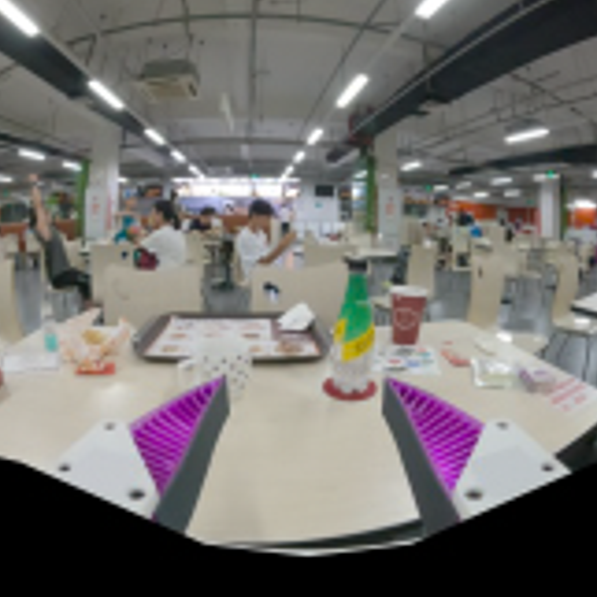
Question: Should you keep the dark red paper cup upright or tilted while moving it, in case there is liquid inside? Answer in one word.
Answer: Upright

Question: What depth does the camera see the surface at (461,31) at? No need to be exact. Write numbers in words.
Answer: Two hundred fifty-nine centimetres.

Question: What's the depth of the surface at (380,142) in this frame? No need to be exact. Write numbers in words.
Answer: Six hundred eighty-two centimetres.

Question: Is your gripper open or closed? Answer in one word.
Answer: Open

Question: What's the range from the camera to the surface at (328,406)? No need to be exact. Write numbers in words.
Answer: Forty-seven centimetres.

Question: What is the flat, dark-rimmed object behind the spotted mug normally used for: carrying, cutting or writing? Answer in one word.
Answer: Carrying

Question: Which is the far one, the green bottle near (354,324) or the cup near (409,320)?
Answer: The cup.

